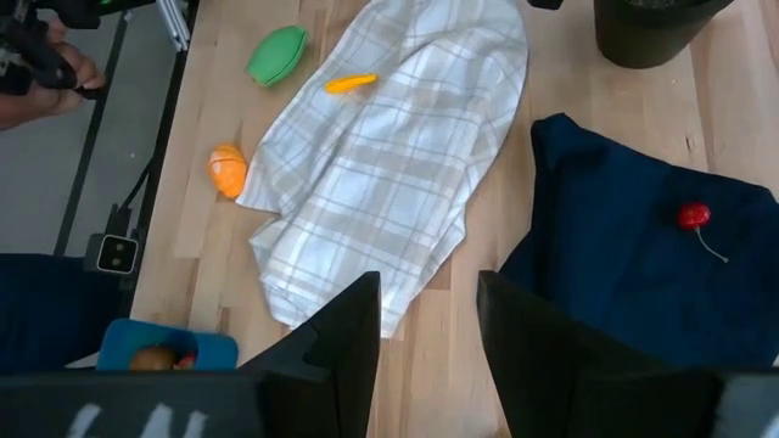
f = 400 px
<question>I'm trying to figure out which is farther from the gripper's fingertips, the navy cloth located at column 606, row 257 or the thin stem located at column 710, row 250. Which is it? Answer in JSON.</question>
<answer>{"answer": "thin stem"}</answer>
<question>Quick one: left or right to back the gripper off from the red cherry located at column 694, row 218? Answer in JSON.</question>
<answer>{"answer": "left"}</answer>
